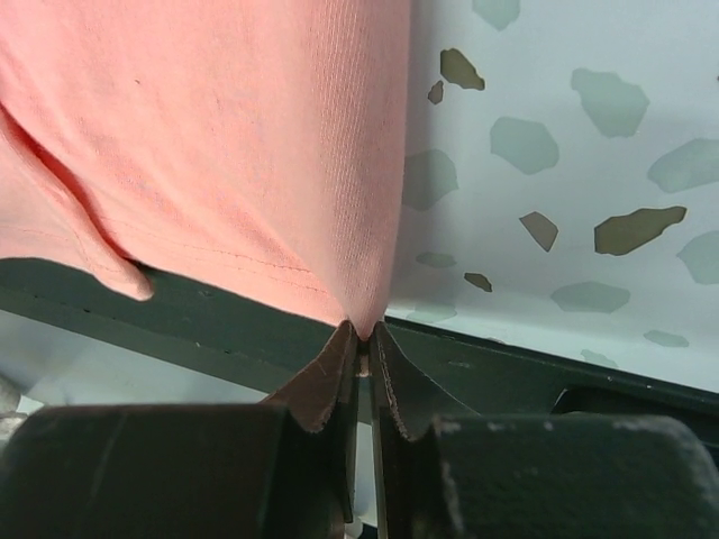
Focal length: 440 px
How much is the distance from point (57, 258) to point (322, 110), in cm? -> About 18.2 centimeters.
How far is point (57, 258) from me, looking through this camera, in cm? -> About 20.6 centimeters.
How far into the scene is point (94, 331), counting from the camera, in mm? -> About 291 millimeters.
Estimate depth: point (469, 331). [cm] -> About 15.7 centimeters.
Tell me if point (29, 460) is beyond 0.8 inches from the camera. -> Yes.
